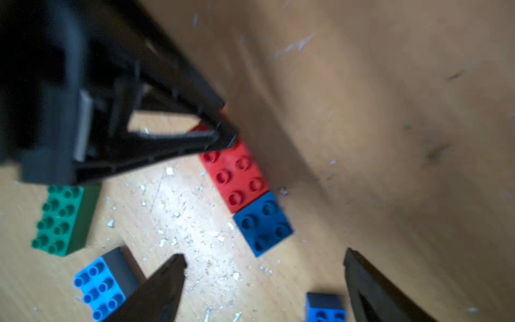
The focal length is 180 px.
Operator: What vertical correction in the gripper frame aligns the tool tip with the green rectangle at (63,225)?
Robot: down: 37 mm
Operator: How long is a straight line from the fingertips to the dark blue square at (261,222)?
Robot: 28 mm
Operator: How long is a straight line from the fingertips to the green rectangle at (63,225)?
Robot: 197 mm
